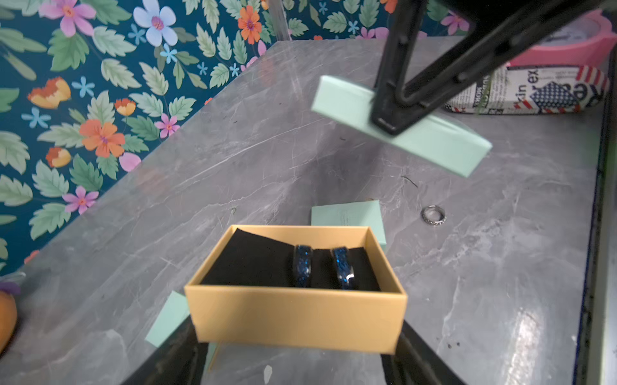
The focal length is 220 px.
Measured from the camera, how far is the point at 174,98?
536mm

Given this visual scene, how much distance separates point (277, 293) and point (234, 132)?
1.452 ft

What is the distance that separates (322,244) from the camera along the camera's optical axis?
11.7 centimetres

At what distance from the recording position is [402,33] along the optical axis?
81mm

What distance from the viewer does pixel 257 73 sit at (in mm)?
625

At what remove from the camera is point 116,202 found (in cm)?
43.8

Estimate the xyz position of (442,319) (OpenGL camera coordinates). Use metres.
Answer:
(0.130, -0.106, -0.195)

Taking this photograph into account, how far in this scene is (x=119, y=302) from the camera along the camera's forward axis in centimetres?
29.8

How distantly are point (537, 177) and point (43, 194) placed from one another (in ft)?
2.594

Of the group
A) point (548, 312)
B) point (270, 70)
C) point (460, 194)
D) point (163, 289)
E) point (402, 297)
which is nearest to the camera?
point (402, 297)

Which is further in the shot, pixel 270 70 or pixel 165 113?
pixel 270 70

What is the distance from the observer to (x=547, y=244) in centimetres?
20.6

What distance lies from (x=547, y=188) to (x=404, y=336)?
28.7cm

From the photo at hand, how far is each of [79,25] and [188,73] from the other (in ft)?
0.637

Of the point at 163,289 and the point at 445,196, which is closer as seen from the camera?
the point at 445,196

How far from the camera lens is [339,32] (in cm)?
62.5

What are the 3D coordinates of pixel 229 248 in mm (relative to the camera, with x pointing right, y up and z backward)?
(-34, -25, -108)

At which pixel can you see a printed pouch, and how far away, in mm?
[527, 90], 276 mm
